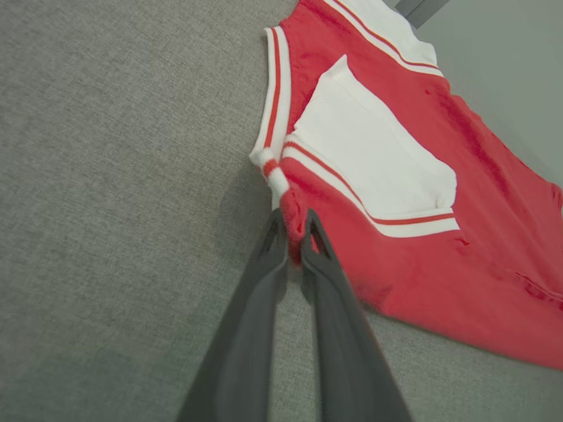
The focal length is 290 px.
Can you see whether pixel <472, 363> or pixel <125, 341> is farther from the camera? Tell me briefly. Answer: Probably pixel <472, 363>.
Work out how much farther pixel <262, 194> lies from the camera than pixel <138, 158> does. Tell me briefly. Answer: Estimated 2.4 cm.
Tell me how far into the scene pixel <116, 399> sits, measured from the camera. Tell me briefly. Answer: About 10.9 cm.
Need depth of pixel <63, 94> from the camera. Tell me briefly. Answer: Approximately 11.7 cm.
